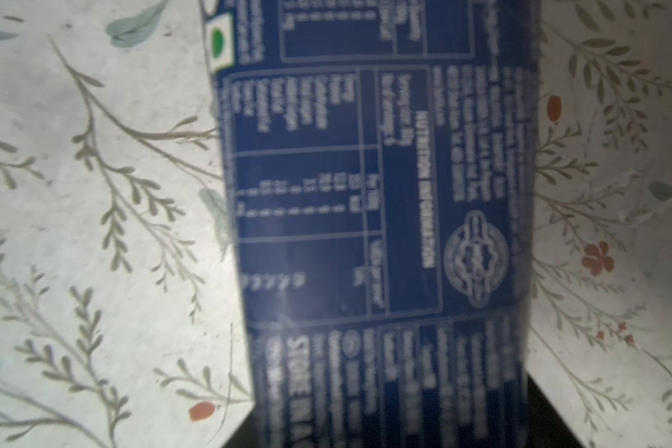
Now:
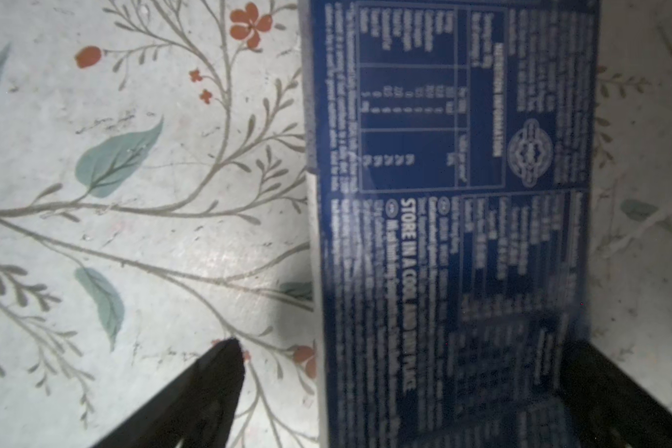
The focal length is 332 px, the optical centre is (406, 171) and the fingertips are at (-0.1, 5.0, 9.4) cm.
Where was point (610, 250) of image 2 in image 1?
[636, 221]
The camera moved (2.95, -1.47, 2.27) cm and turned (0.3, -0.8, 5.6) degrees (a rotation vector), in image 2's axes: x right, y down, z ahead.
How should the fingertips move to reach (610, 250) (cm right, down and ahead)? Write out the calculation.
Same point in image 1: (636, 221)
Lens distortion: small
Without the rotation = (636, 221) rotated by (-0.3, 0.8, -5.6) degrees = (647, 200)
Disparity in y = 200 - 250 = -50 px
Pixels from centre = 200 - 171 = 29 px
Depth = (focal length · move down - pixels from centre · move ahead) / disparity = (332 · (-1.47) - 29 · 2.27) / (-50) = (-488.04 - 65.83) / (-50) = -553.87 / (-50) = 11.1 cm
Right of the camera ≈ 6.9 cm
Down from the camera ≈ 2.5 cm
Offset = (right, down, depth) - fingertips = (6.9, 2.5, 11.1) - (-0.1, 5.0, 9.4) = (7.0, -2.5, 1.7) cm
Would closing now pinch that exact spot? no
